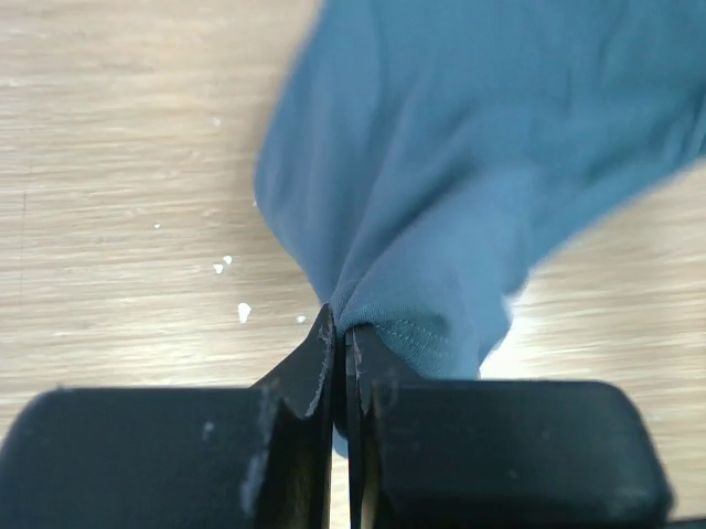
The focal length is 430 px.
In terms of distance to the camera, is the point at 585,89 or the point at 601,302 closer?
the point at 585,89

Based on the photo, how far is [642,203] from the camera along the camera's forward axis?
0.379 m

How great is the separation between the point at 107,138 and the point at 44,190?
6.5 cm

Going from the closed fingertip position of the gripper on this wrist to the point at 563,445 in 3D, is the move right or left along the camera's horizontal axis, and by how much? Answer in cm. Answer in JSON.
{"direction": "right", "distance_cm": 1.9}

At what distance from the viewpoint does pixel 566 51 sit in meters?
0.354

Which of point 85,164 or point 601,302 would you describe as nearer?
point 85,164

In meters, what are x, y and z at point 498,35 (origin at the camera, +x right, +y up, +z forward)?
(0.117, 0.189, 0.350)

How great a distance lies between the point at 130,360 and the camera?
0.353m

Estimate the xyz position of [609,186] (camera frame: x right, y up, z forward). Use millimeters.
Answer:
(210, 66, 353)

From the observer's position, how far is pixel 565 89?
35.4 cm

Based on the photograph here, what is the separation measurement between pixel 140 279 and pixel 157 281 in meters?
0.013

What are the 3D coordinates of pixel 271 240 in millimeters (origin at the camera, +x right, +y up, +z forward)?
(-68, 22, 357)

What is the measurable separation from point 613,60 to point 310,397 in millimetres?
408

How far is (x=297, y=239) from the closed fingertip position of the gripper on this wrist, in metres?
0.195

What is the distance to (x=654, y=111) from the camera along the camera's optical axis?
1.168 feet

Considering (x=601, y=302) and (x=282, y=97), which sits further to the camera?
(x=601, y=302)

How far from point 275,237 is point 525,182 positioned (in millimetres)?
203

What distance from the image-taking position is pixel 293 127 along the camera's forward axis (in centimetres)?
34.6

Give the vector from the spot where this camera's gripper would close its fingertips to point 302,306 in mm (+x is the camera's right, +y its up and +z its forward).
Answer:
(-39, -15, 212)

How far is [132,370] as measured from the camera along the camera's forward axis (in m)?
0.353

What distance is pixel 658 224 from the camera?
38.1 cm

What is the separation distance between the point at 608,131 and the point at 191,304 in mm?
371

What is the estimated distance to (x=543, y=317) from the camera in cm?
37.7

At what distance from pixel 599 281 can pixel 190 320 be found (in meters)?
0.353

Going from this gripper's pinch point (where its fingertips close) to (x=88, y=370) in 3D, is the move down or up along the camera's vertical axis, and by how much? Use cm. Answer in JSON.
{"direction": "down", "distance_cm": 6.7}
